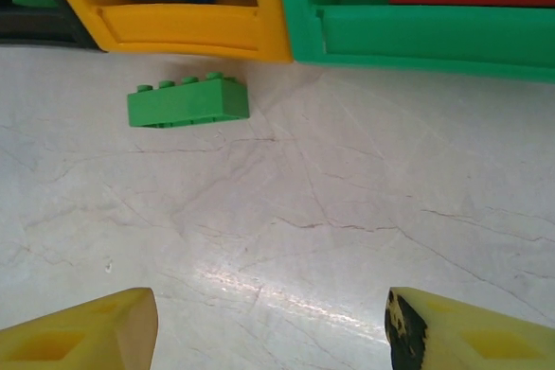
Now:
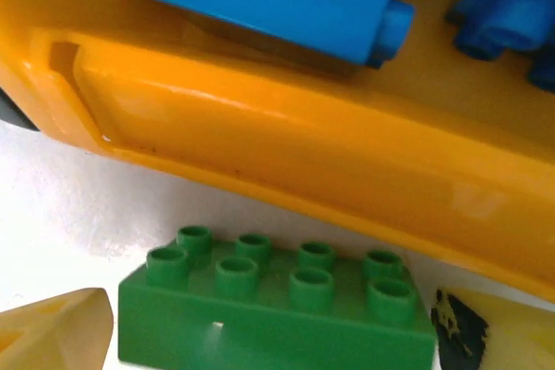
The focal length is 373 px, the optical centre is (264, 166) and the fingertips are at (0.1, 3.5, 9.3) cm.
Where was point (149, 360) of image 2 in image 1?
[140, 123]
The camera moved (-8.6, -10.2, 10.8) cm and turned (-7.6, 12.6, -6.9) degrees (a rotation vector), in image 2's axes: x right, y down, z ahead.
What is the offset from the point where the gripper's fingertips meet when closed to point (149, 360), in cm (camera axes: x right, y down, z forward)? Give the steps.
In image 1: (140, 123)
Lens distortion: small
Corrected for the turn = (140, 123) rotated by (7.6, -12.6, 6.9) degrees = (45, 42)
Shift in y = 42 − 360 = -318 px
Pixels from centre = 42 − 166 = -124 px
Depth = (focal length × move down − pixels from centre × move ahead) / shift = (373 × (-10.2) − (-124) × 10.8) / (-318) = (-3804.6 − (-1339.2)) / (-318) = -2465.4 / (-318) = 7.8 cm
Right of the camera = (x − centre x) × depth / focal length = (149 − 264) × 7.8 / 373 = -2.4 cm
Down from the camera = (y − centre y) × depth / focal length = (360 − 166) × 7.8 / 373 = 4.1 cm
From the fingertips = (right, down, depth) − fingertips = (-2.4, 4.1, 7.8) − (0.1, 3.5, 9.3) = (-2.5, 0.6, -1.5) cm
Between the fingers? maybe
